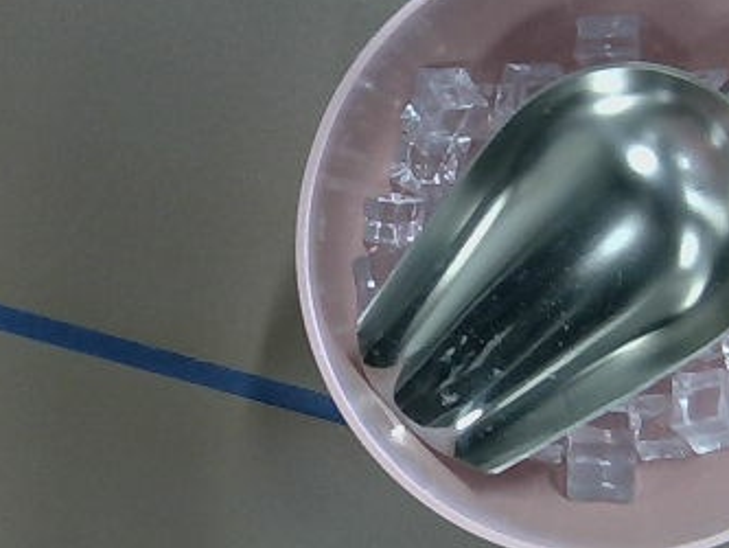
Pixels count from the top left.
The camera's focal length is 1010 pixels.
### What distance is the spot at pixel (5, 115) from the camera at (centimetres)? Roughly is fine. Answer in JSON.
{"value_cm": 41}

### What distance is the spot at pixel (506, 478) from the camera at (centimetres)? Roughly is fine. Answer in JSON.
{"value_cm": 37}

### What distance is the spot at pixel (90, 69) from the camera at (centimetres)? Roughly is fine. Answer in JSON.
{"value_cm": 41}

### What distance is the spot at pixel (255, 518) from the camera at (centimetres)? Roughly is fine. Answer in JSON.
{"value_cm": 41}

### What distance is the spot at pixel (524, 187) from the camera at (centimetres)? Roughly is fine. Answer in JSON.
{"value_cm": 33}

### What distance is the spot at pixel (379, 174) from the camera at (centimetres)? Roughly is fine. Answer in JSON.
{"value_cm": 38}

